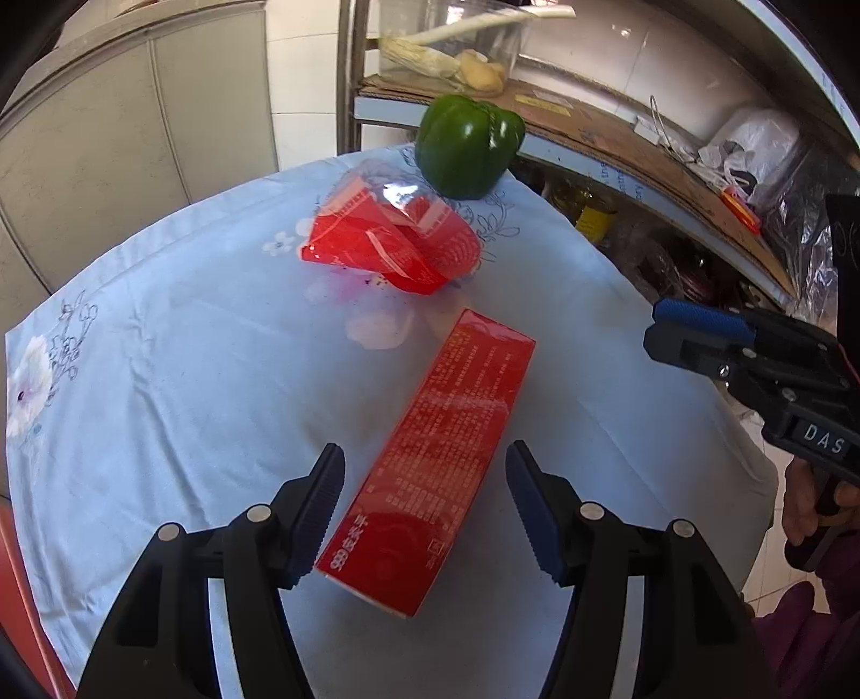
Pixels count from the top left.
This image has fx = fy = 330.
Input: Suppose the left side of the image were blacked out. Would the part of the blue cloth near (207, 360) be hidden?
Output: yes
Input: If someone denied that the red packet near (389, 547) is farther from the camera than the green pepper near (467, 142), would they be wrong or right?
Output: right
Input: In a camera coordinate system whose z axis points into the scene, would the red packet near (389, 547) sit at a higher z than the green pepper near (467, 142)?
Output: no
